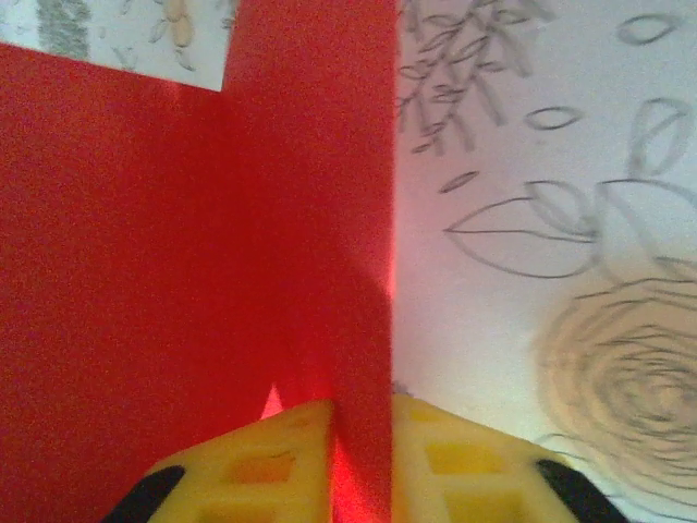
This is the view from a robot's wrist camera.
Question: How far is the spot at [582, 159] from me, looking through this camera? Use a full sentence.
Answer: The depth of the spot at [582, 159] is 6.6 centimetres.

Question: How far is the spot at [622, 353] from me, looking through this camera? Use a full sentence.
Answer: The depth of the spot at [622, 353] is 6.9 centimetres.

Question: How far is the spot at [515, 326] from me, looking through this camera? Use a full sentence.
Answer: The depth of the spot at [515, 326] is 7.9 centimetres.

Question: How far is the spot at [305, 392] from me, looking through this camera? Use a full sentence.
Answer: The depth of the spot at [305, 392] is 10.8 centimetres.

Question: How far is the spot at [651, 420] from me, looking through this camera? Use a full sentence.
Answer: The depth of the spot at [651, 420] is 6.8 centimetres.

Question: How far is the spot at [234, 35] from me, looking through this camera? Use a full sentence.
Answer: The depth of the spot at [234, 35] is 10.5 centimetres.

